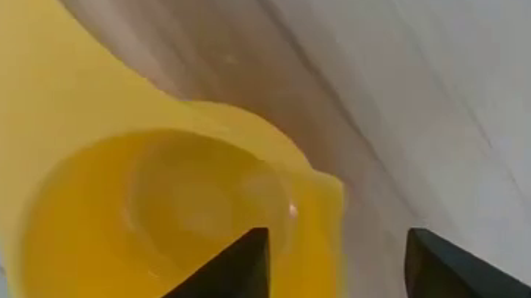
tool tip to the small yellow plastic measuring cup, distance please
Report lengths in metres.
0.07 m
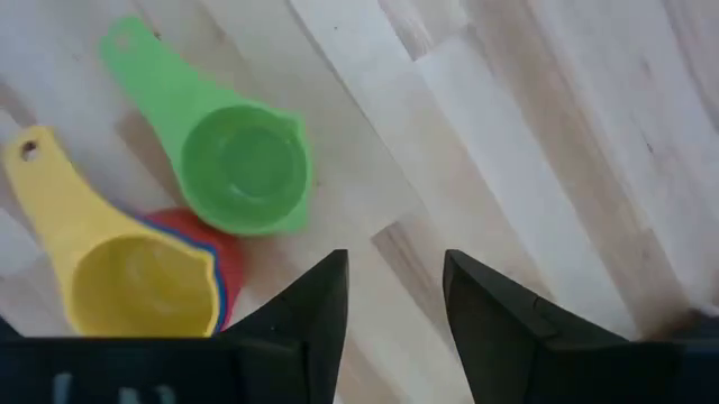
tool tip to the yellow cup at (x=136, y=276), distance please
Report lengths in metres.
0.19 m
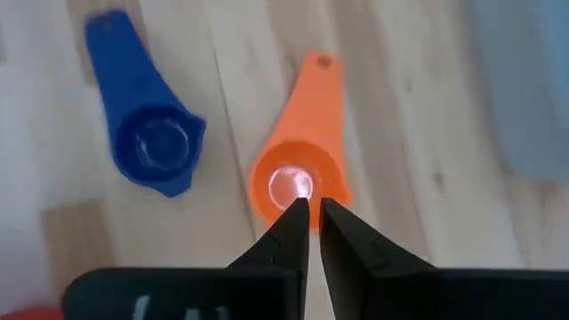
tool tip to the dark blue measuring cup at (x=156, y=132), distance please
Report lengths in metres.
0.13 m
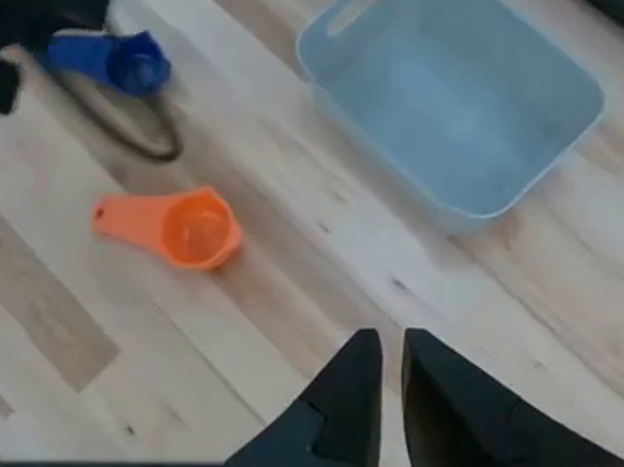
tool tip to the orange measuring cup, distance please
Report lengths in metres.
0.36 m
